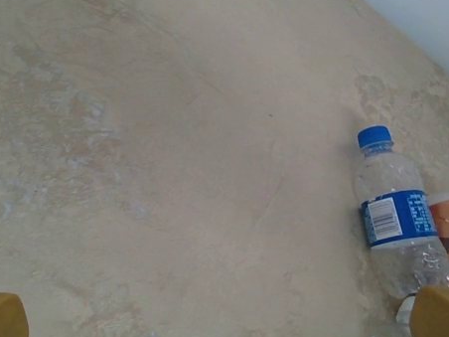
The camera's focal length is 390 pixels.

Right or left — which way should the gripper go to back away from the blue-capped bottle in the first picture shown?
Left

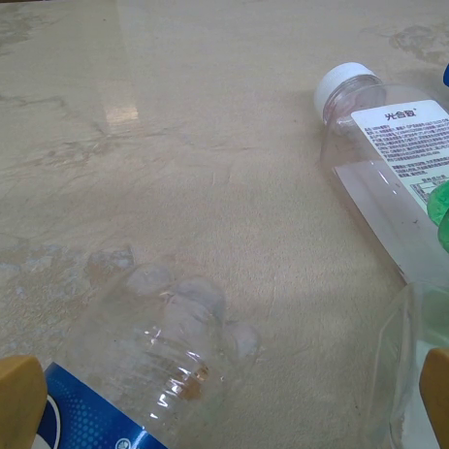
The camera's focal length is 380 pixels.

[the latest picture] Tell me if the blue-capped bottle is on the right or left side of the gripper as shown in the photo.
Left

